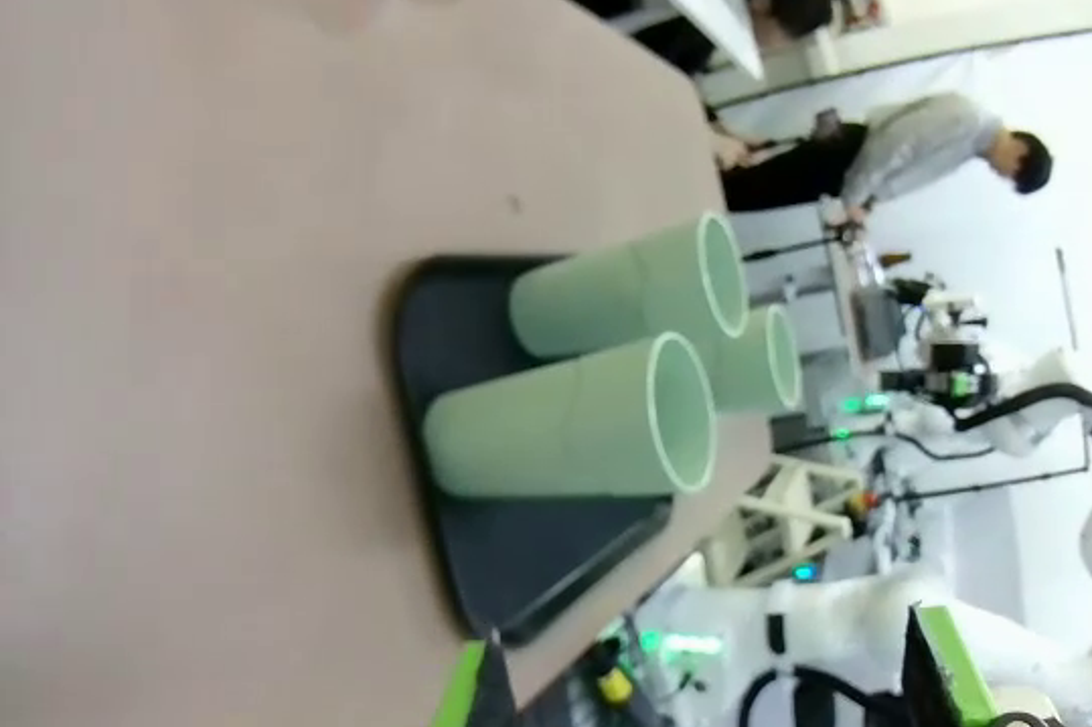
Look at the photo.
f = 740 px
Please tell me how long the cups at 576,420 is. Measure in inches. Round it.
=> 7 in
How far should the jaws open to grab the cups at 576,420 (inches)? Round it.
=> 3 in
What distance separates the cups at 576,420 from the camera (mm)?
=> 379 mm
